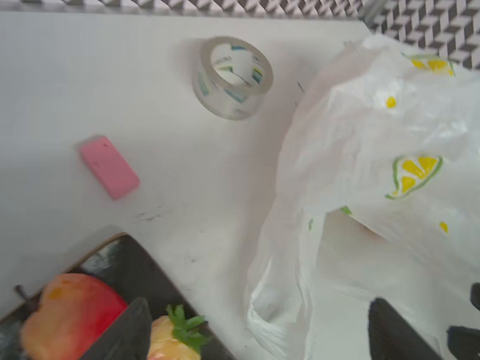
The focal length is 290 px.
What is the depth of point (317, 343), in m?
0.305
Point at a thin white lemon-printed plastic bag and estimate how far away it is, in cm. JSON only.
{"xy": [450, 164], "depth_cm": 30.0}
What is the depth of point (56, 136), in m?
0.306
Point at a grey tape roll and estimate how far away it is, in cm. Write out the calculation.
Location: (232, 70)
Edge pixels: (210, 111), (249, 43)
Size in the image = sqrt((249 - 210)^2 + (111 - 43)^2) = 78 px
Physical size ≈ 11.0 cm
Distance = focal length * physical size / size in the image = 290 * 11.0 / 78 = 40.9 cm
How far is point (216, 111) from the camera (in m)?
0.400
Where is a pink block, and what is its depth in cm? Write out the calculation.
Location: (104, 160)
Edge pixels: (89, 142), (128, 192)
Size in the image = sqrt((128 - 89)^2 + (192 - 142)^2) = 63 px
Physical size ≈ 6.5 cm
Distance = focal length * physical size / size in the image = 290 * 6.5 / 63 = 29.9 cm
